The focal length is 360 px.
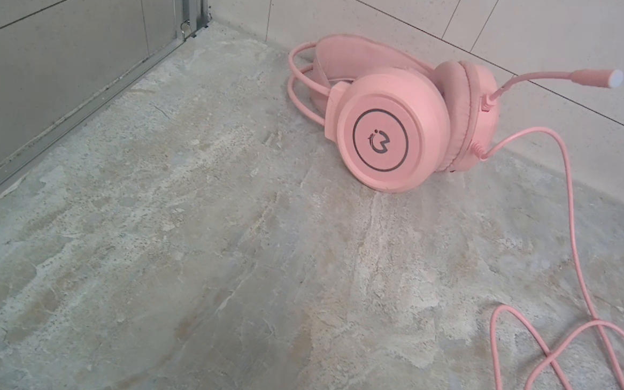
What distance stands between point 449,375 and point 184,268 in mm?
200

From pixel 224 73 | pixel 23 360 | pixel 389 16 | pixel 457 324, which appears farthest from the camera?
pixel 389 16

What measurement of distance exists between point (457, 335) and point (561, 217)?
0.228 metres

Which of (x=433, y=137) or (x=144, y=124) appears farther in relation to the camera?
(x=144, y=124)

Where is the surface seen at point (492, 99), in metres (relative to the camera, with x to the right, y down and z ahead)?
(0.158, -0.076, 0.308)

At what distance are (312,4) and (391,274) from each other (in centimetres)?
33.5

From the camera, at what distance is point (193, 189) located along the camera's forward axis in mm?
297

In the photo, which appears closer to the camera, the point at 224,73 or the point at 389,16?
the point at 224,73

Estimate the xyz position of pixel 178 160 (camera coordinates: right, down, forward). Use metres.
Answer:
(-0.110, -0.025, 0.314)

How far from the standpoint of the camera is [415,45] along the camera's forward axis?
1.475ft

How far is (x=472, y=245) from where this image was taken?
1.076ft

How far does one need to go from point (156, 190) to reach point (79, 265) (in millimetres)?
72

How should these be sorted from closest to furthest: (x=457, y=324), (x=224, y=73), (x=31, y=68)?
(x=457, y=324), (x=31, y=68), (x=224, y=73)

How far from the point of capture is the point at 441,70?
13.75 inches

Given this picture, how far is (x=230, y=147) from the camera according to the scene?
33.7 cm

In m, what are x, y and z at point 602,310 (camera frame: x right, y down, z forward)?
(0.280, 0.104, 0.314)

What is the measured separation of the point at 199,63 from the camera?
1.334ft

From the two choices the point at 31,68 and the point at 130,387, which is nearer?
the point at 130,387

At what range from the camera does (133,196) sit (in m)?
0.281

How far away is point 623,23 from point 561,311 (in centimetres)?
29.2

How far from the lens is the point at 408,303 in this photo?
272mm

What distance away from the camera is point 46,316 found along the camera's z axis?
0.708 feet

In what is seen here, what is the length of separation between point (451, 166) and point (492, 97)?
0.228 feet
